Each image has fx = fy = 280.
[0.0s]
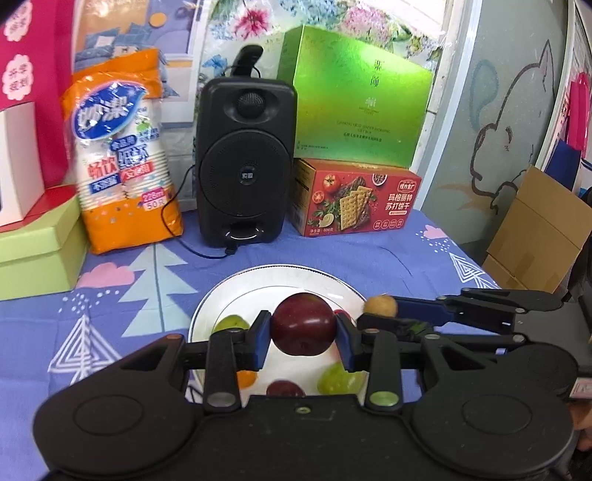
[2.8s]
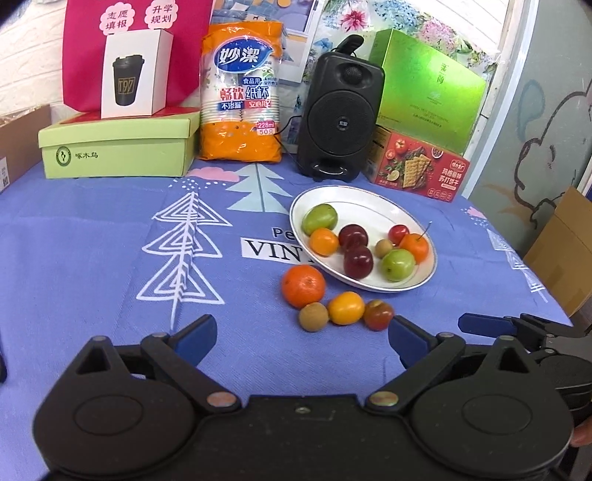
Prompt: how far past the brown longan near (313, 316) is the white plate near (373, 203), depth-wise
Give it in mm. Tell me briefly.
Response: 183 millimetres.

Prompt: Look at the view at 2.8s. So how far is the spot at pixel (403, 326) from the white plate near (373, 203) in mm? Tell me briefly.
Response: About 320 millimetres, straight-line.

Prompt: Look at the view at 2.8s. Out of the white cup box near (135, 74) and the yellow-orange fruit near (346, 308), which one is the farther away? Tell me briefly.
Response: The white cup box, I'd say.

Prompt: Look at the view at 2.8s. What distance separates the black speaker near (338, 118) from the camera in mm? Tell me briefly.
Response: 409 millimetres.

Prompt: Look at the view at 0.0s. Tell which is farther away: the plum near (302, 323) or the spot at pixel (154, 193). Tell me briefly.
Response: The farther one is the spot at pixel (154, 193).

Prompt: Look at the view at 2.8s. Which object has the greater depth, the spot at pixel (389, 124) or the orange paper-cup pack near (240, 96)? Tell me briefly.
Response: I'd go with the spot at pixel (389, 124).

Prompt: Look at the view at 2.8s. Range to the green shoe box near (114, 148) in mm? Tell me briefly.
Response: Its depth is about 318 millimetres.

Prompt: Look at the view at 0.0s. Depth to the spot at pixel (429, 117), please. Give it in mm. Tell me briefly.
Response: 524 millimetres, roughly.

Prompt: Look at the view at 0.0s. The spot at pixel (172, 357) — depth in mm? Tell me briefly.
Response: It's 75 millimetres away.

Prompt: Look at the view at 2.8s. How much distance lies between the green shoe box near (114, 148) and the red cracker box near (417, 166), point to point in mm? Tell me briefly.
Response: Looks like 535 millimetres.

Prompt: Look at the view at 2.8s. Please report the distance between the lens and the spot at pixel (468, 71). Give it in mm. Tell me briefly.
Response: 417 millimetres or so.

